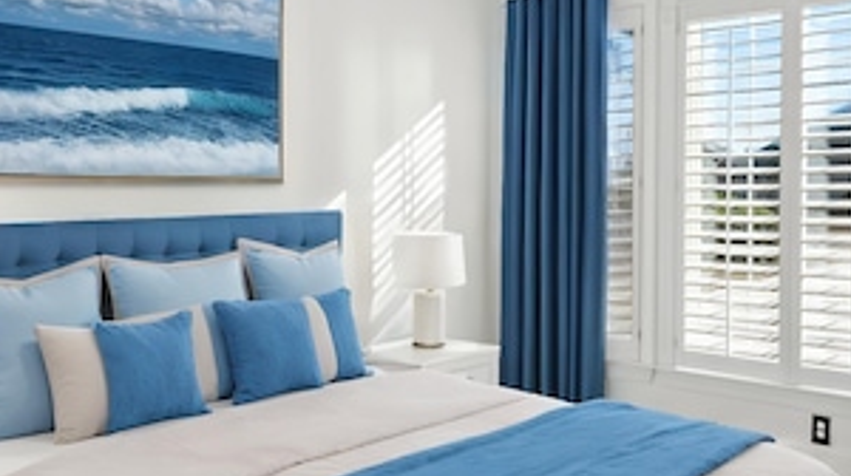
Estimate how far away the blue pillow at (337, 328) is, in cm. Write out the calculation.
Opposite edges: (331, 290), (354, 378)
Actual span ≈ 34.4 cm
Apparent span = √((354 - 331)² + (378 - 290)²) = 91 px
Focal length ≈ 890 px
Distance = focal length × actual span / apparent span = 890 × 34.4 / 91 = 336.4 cm
